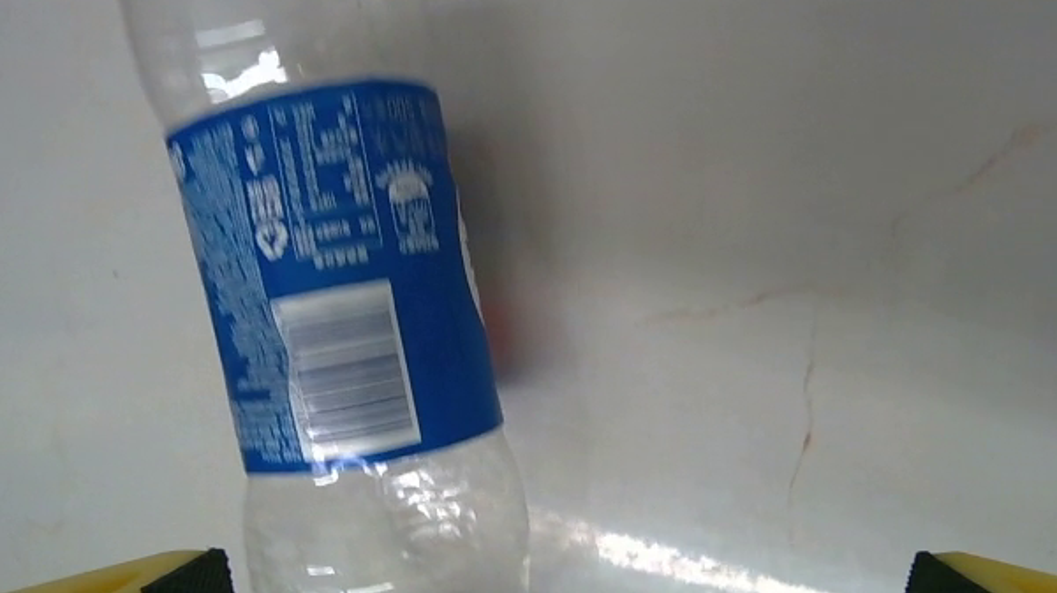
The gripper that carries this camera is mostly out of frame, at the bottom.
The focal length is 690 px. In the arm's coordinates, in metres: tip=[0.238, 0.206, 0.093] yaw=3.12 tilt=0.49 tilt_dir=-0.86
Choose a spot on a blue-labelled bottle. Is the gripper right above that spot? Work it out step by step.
Blue-labelled bottle: pixel (335, 358)
Spot straight below the gripper: (677, 447)
Gap right in the picture ≈ -0.059 m
Gap up in the picture ≈ 0.025 m
Picture right, in the arm's axes = (cos(yaw), sin(yaw)) = (cos(3.12), sin(3.12)) = (-1.000, 0.022)
Picture up, in the arm's axes = (-sin(yaw), cos(yaw)) = (-0.022, -1.000)
Move = gap right × picture right + gap up × picture up = -0.059 × (-1.000, 0.022) + 0.025 × (-0.022, -1.000) = (0.058, -0.026) m
Target = tip + move = (0.238, 0.206) + (0.058, -0.026) = (0.296, 0.180) m
Distance to move = √(0.058² + (-0.026)²) = 0.064 m
Lined up (within 0.02 m)? 0.064 ≥ 0.02, so no
